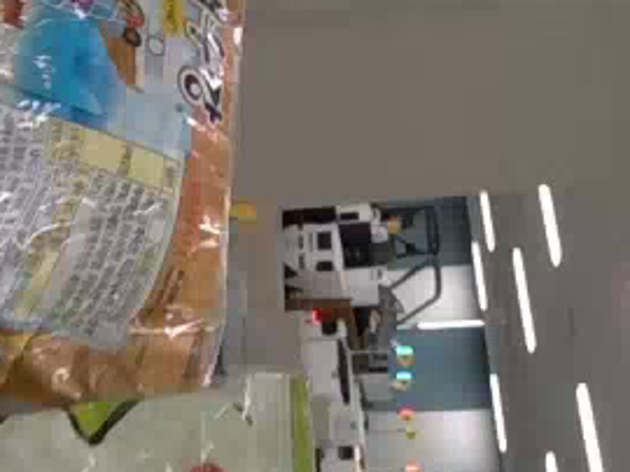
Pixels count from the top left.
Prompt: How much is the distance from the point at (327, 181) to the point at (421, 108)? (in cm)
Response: roughly 33.8 cm

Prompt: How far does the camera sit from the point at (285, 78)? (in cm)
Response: 198.1 cm, roughly.

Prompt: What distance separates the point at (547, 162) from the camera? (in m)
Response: It's 2.203 m away.

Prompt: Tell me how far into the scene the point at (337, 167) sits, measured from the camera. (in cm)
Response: Its depth is about 224.4 cm.

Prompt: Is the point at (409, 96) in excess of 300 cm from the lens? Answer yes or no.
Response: no

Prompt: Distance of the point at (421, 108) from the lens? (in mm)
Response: It's roughly 2057 mm from the lens.

